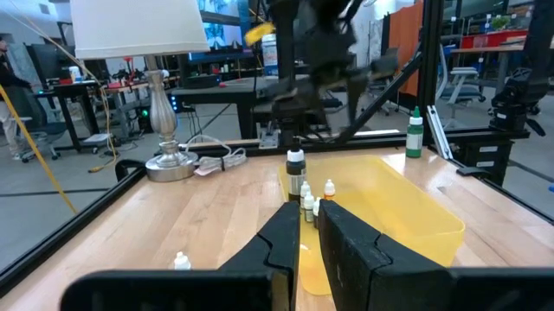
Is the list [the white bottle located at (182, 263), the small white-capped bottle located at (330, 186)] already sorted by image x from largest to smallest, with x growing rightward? no
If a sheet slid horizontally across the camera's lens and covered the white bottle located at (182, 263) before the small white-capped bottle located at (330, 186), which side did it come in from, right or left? left
